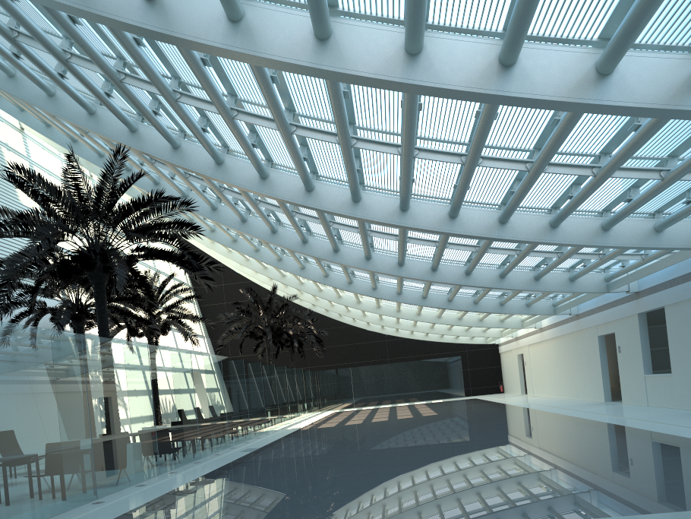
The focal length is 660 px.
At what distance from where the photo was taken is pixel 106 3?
301 inches

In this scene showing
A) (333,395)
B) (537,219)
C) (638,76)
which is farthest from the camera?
(333,395)

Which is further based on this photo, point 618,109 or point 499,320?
point 499,320

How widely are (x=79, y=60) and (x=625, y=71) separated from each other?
8195mm

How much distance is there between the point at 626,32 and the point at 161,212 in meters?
10.2

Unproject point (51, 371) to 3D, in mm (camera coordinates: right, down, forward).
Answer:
(-4218, 1589, 9283)

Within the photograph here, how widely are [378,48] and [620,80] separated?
96.2 inches

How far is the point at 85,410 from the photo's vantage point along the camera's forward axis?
10.1 metres

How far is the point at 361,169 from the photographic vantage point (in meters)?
12.7

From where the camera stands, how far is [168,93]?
419 inches

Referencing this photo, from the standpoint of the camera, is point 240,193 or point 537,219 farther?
point 240,193

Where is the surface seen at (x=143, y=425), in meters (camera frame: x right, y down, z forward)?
(-3.88, 3.16, 12.30)

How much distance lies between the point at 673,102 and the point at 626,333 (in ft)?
46.9

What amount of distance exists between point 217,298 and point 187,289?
60.6ft

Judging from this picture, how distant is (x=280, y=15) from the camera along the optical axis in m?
7.46

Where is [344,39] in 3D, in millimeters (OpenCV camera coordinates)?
(-16, -2225, 7362)

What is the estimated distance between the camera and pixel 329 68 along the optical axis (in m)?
7.32

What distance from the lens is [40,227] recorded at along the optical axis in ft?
43.9

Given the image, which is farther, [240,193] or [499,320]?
[499,320]

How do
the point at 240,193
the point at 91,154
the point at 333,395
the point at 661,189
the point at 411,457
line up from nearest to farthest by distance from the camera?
the point at 661,189 → the point at 411,457 → the point at 240,193 → the point at 91,154 → the point at 333,395

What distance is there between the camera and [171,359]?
1450 centimetres

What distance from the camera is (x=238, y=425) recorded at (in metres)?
19.6

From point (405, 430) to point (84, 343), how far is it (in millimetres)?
10873
